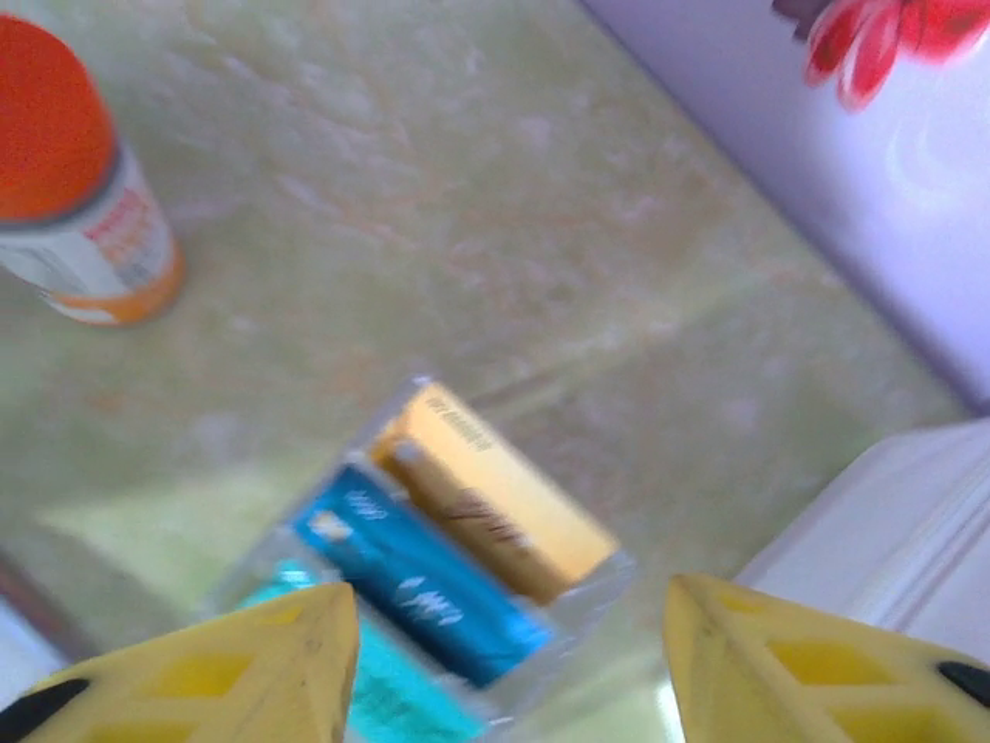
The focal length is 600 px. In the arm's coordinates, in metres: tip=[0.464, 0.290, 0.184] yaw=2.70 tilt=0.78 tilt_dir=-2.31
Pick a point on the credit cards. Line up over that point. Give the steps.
Credit cards: pixel (447, 534)
Going straight down, the gripper lands at: (410, 586)
Gap right in the picture ~ 0.014 m
Gap up in the picture ~ 0.018 m
Picture right, in the arm's axes = (cos(yaw), sin(yaw)) = (cos(2.70), sin(2.70)) = (-0.904, 0.427)
Picture up, in the arm's axes = (-sin(yaw), cos(yaw)) = (-0.427, -0.904)
Move = gap right * picture right + gap up * picture up = 0.014 * (-0.904, 0.427) + 0.018 * (-0.427, -0.904) = (-0.020, -0.010) m
New position = tip + move = (0.464, 0.290) + (-0.020, -0.010) = (0.444, 0.280) m
Length of the move = sqrt((-0.020)**2 + (-0.010)**2) = 0.022 m
Lined up before moving (within 0.02 m)? 0.022 >= 0.02, so no
